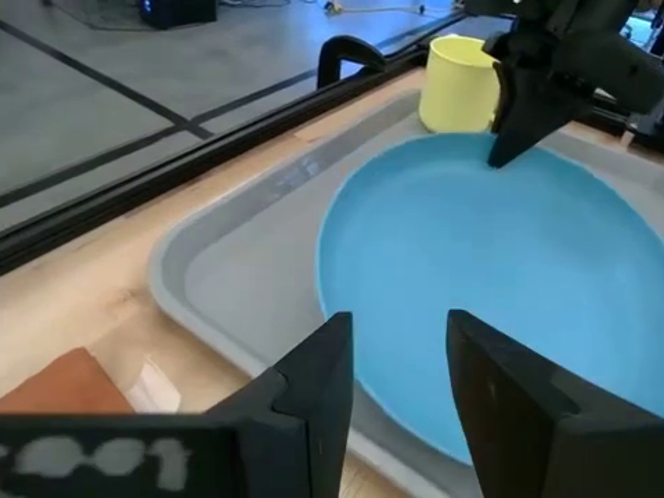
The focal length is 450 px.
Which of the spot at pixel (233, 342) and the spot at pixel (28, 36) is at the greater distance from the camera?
the spot at pixel (28, 36)
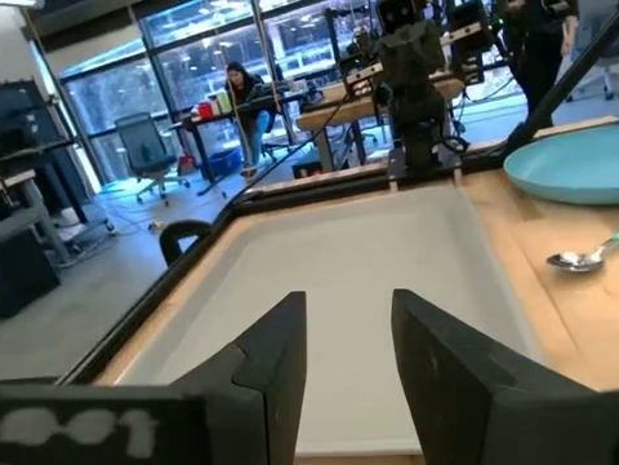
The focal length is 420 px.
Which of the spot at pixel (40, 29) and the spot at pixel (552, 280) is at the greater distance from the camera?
the spot at pixel (40, 29)
